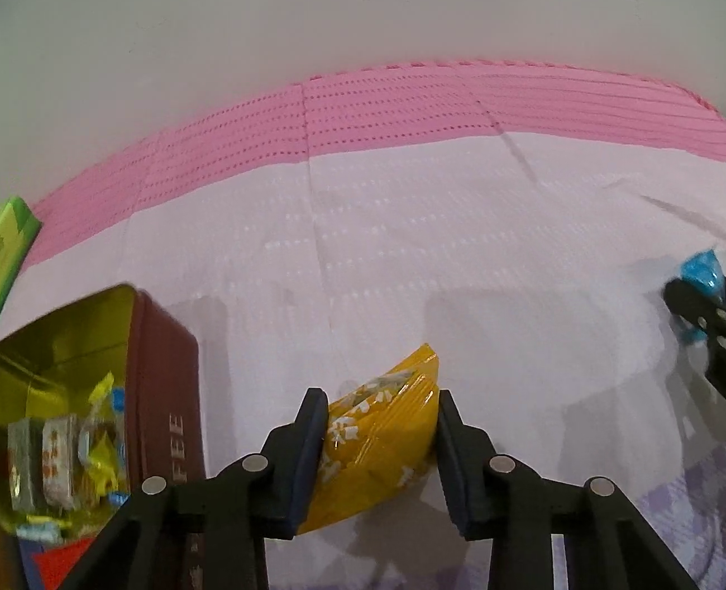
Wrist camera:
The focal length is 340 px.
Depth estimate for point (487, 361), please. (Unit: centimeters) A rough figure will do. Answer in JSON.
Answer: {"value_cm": 14}
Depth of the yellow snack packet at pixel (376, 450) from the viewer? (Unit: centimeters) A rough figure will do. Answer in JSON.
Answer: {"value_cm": 9}
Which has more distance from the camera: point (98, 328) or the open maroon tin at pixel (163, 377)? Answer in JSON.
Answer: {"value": "point (98, 328)"}
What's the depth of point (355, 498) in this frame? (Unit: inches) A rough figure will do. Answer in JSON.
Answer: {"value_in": 3}
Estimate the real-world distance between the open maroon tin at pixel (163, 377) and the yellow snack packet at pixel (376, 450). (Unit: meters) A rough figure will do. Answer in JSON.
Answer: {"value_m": 0.09}
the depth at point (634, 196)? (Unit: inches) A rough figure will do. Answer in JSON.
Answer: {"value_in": 7}
